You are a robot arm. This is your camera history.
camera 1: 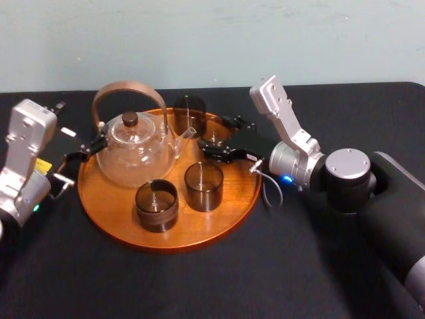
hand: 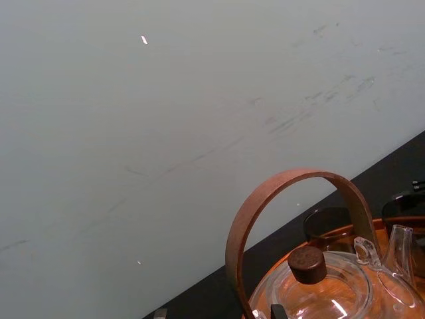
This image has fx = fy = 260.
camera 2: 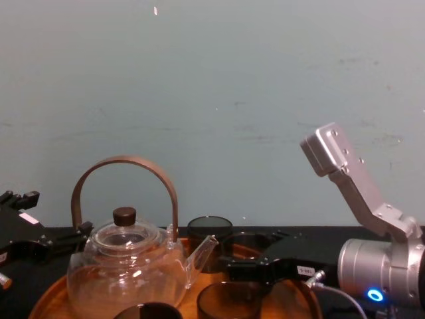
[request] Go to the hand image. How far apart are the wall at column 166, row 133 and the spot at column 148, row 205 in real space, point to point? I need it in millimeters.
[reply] 113 millimeters.
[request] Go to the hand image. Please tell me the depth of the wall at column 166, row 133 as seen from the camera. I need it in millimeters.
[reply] 382 millimeters.
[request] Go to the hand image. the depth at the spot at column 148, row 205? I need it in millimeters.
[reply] 401 millimeters.
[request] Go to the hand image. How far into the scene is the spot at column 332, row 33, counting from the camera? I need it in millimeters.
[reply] 428 millimeters.
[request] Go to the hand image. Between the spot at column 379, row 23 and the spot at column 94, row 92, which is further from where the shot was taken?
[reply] The spot at column 379, row 23.
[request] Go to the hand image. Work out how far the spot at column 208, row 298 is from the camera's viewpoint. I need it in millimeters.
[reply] 420 millimeters.
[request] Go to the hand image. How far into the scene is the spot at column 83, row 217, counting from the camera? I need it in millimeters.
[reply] 377 millimeters.
